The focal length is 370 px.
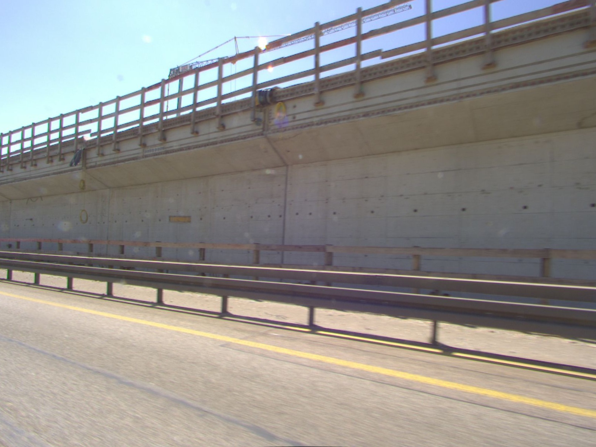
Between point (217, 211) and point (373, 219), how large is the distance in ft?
18.6

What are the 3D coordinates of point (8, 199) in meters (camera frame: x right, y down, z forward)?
(-17.25, -1.38, 22.13)

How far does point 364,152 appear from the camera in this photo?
954cm

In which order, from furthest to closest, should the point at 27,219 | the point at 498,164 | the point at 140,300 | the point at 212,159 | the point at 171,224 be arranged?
the point at 27,219, the point at 171,224, the point at 212,159, the point at 140,300, the point at 498,164

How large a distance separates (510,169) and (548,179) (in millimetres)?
719

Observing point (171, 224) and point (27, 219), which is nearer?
point (171, 224)

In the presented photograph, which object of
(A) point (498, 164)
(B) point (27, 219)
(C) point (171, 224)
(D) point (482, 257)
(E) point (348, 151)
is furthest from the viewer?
(B) point (27, 219)

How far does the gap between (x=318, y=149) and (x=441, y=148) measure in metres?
3.14

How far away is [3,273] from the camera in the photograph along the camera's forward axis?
14.0m

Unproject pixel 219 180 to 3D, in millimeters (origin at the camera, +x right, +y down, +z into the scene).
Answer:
(-2669, -1429, 12590)

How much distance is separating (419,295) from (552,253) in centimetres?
238

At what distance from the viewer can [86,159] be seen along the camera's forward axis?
50.2 feet

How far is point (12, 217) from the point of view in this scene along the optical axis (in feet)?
71.8

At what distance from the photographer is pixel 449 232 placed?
8.45 metres

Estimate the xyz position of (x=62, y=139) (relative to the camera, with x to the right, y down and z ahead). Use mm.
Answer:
(-10253, -3502, 16150)

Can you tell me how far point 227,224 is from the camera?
485 inches

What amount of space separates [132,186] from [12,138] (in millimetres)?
9112

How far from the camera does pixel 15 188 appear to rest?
65.3ft

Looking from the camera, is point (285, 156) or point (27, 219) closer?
point (285, 156)

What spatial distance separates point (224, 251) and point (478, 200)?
787cm

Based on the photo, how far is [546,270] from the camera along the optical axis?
6.09 metres

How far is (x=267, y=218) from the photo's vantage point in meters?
11.4

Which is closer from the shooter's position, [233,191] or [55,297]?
[55,297]
